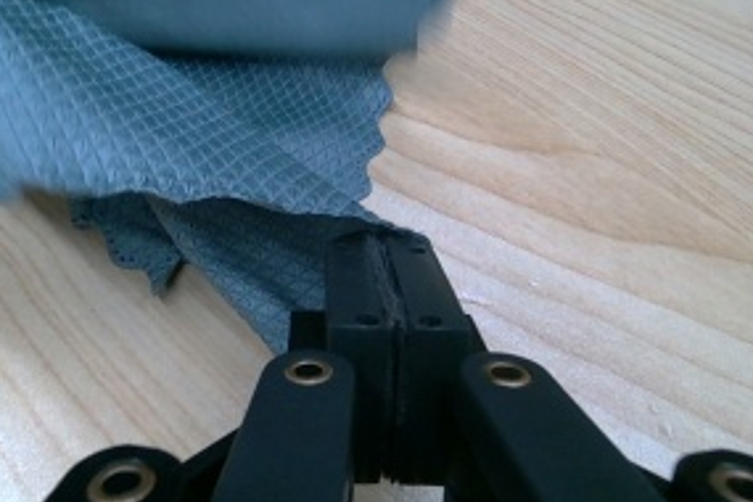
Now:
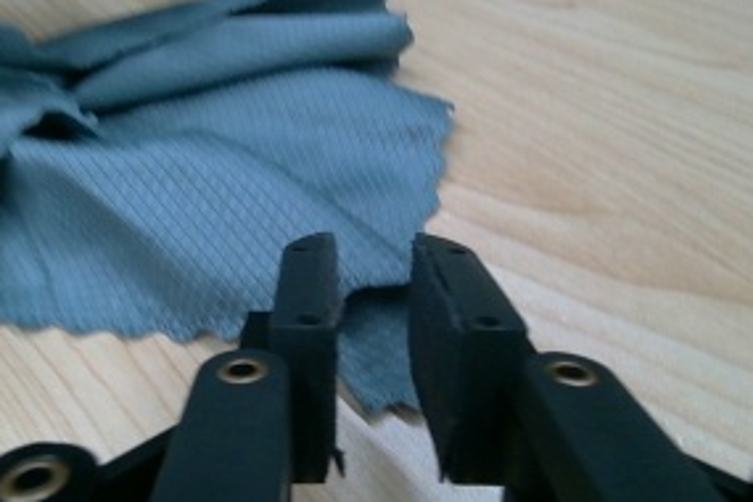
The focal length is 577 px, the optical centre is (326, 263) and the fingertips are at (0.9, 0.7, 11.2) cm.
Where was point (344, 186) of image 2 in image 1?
[281, 117]
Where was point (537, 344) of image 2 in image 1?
[500, 323]
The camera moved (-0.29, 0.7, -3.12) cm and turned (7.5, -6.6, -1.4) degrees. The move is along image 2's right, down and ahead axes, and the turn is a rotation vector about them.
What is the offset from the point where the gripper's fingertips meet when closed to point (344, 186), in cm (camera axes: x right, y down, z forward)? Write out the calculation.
In image 1: (281, 117)
Lens distortion: small
Without the rotation = (281, 117) rotated by (-7.5, 6.6, 1.4) degrees = (351, 195)
Disparity in y = 195 - 186 = 9 px, too small to triangulate
Estimated depth: about 17.1 cm
Right of the camera = (x - centre x) * depth / focal length = (344 - 326) * 17.1 / 577 = 0.5 cm
Down from the camera = (y - centre y) * depth / focal length = (186 - 263) * 17.1 / 577 = -2.3 cm
From the fingertips = (right, down, depth) - fingertips = (0.5, -2.3, 17.1) - (0.9, 0.7, 11.2) = (-0.4, -3.0, 5.9) cm
If I closed now, would that point be between the fingertips? no
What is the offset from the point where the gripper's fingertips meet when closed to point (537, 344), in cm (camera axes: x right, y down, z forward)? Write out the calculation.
In image 1: (500, 323)
Lens distortion: small
Without the rotation = (500, 323) rotated by (-7.5, 6.6, 1.4) degrees = (578, 411)
Disparity in y = 411 - 344 = 67 px
Pixels from centre = 411 - 263 = 148 px
Depth = (focal length * move down - pixels from centre * move ahead) / disparity = (577 * 0.7 - 148 * (-3.12)) / 67 = (403.9 - (-461.76)) / 67 = 865.66 / 67 = 12.9 cm
Right of the camera = (x - centre x) * depth / focal length = (537 - 326) * 12.9 / 577 = 4.7 cm
Down from the camera = (y - centre y) * depth / focal length = (344 - 263) * 12.9 / 577 = 1.8 cm
From the fingertips = (right, down, depth) - fingertips = (4.7, 1.8, 12.9) - (0.9, 0.7, 11.2) = (3.8, 1.1, 1.7) cm
If I closed now, would that point be between the fingertips? maybe
